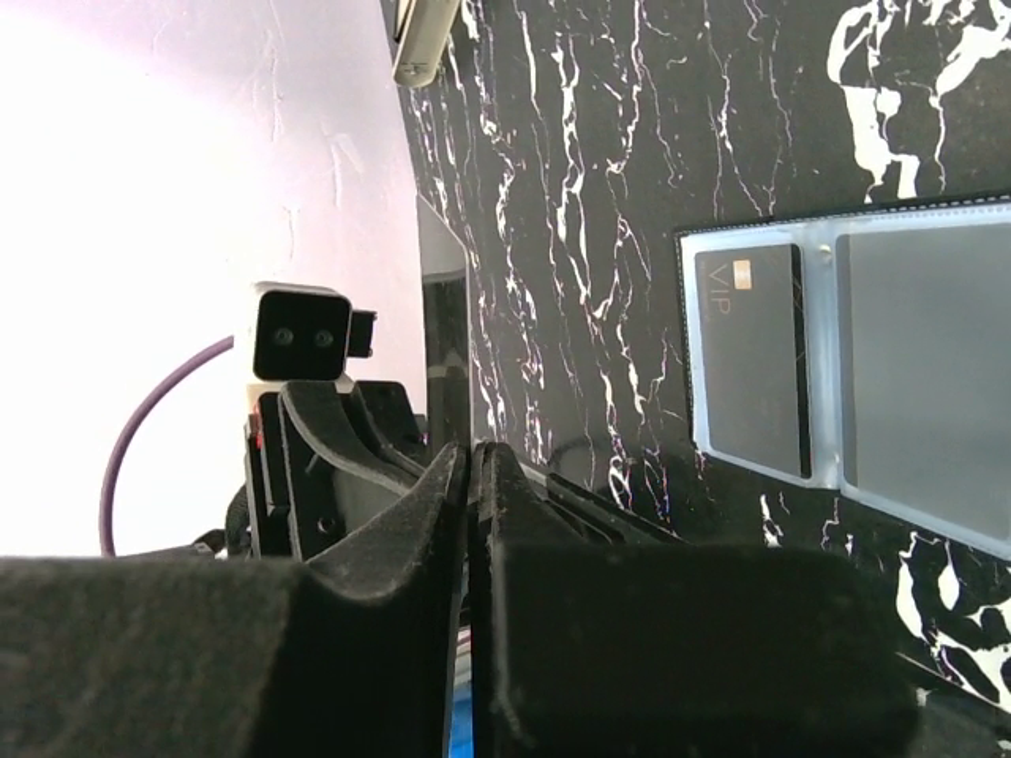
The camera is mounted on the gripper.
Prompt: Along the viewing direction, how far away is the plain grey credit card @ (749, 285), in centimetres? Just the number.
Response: 23.1

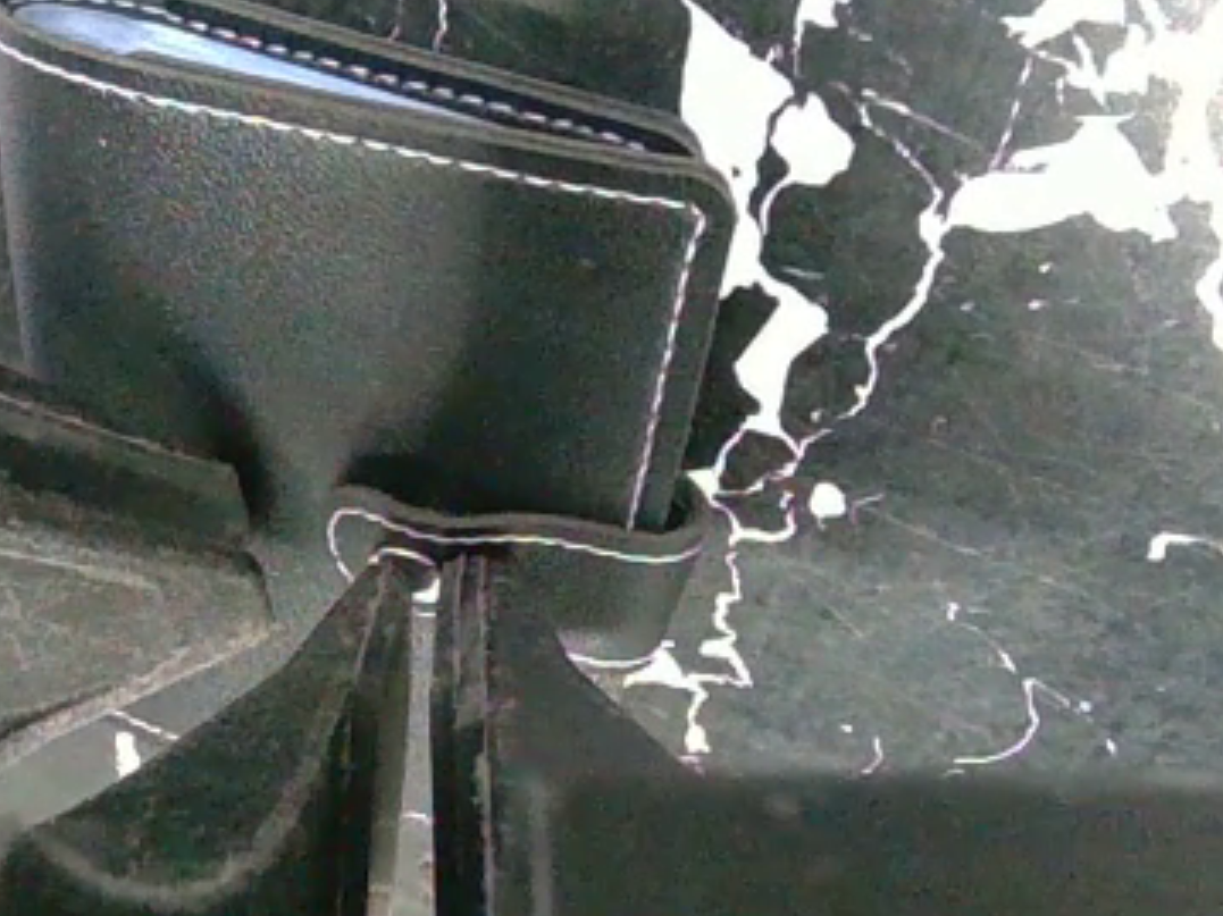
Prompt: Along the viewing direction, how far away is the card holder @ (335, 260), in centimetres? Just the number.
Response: 13.0

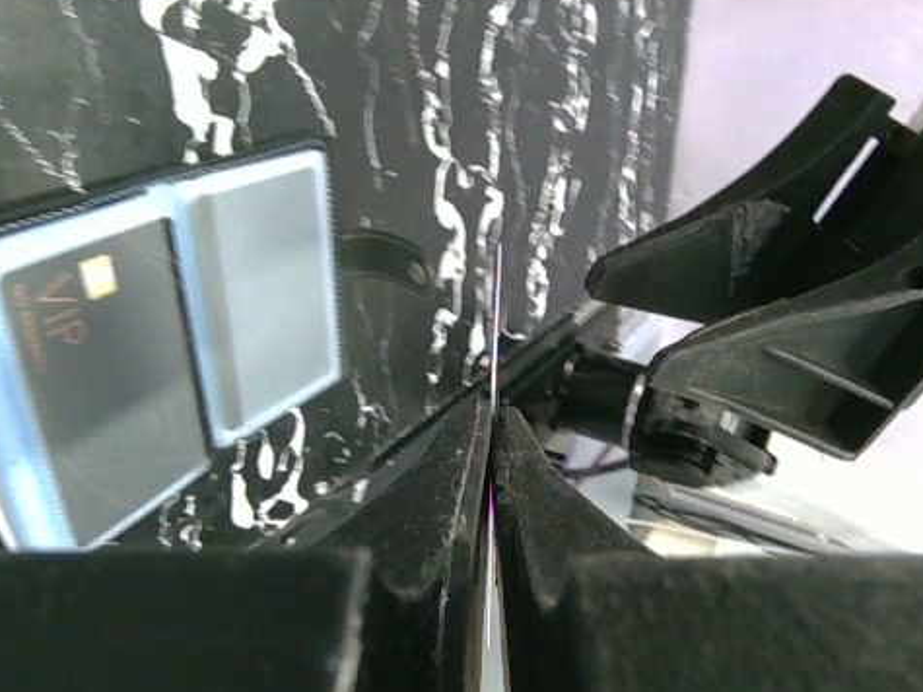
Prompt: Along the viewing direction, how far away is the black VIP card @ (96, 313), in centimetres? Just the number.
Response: 20.7

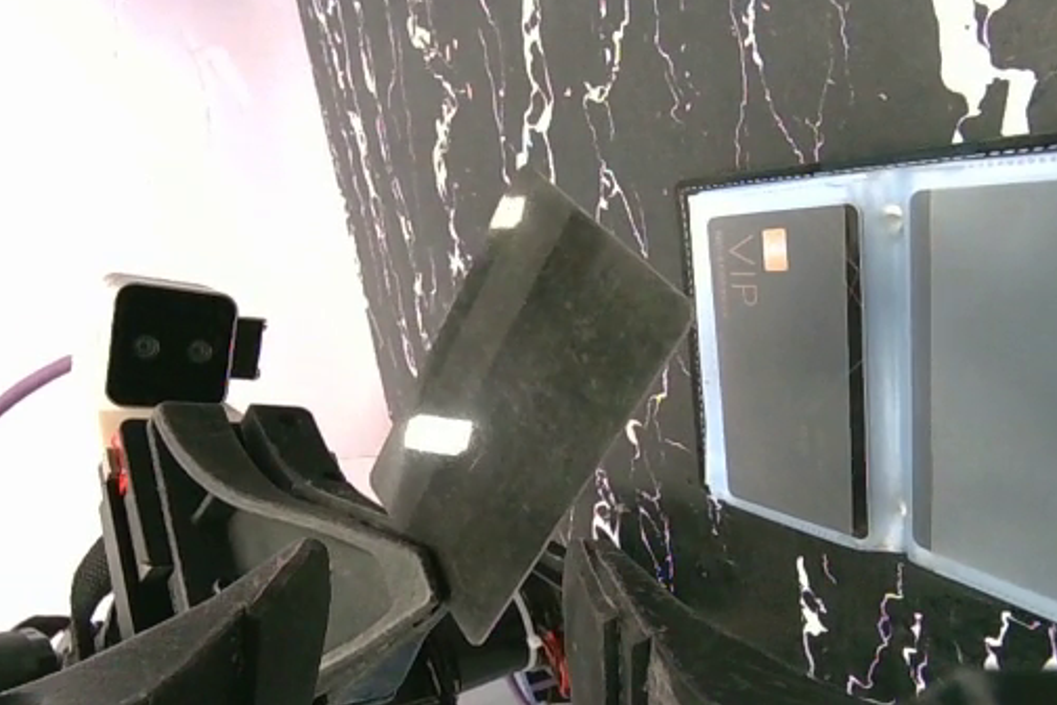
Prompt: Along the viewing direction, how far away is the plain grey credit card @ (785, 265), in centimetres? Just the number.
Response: 21.4

